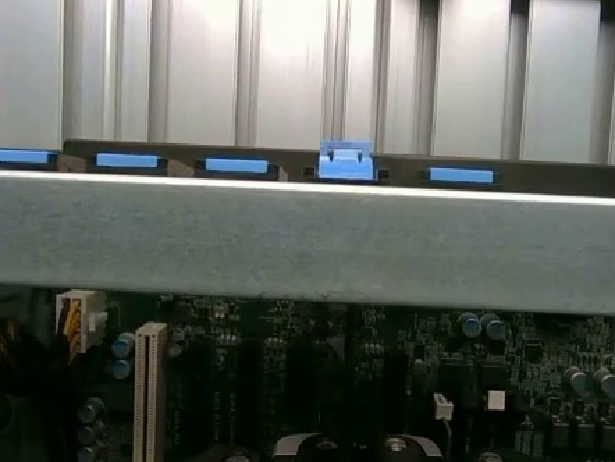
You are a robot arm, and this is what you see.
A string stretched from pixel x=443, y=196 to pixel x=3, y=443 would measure 195 mm.
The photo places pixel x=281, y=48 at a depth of 242 mm.
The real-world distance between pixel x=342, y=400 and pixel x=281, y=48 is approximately 155 mm.
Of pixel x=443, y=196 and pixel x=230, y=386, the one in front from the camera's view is pixel x=443, y=196.
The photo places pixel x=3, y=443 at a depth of 198 mm.
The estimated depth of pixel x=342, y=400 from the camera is 232 mm.
